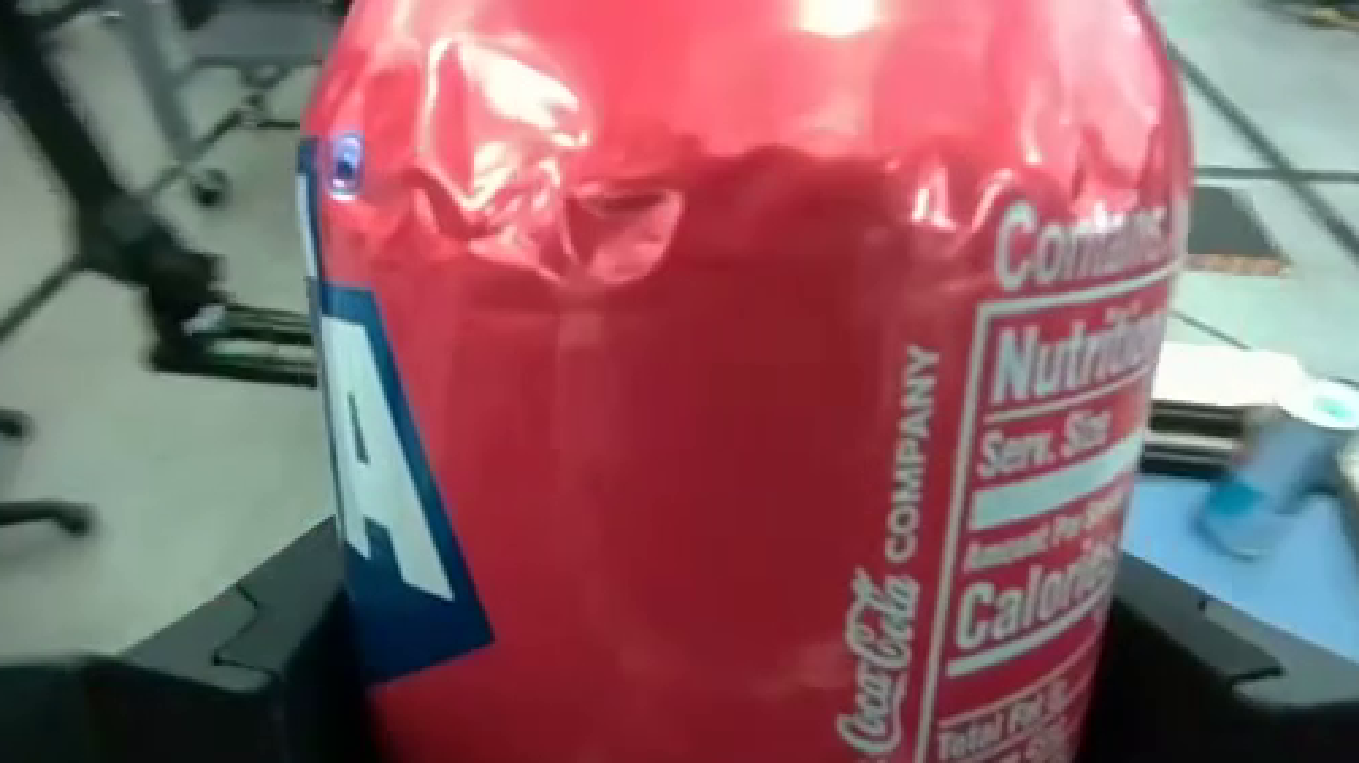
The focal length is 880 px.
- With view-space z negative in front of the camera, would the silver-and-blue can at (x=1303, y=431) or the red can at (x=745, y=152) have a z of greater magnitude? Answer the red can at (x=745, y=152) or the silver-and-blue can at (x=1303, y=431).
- The silver-and-blue can.
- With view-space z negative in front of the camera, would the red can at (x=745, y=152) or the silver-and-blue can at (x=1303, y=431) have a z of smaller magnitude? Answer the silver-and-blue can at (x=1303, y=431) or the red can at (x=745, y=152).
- The red can.
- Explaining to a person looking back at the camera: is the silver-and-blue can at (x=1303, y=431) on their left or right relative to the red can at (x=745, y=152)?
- Left.
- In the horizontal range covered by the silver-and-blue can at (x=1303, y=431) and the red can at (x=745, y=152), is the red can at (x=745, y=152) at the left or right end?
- Left.
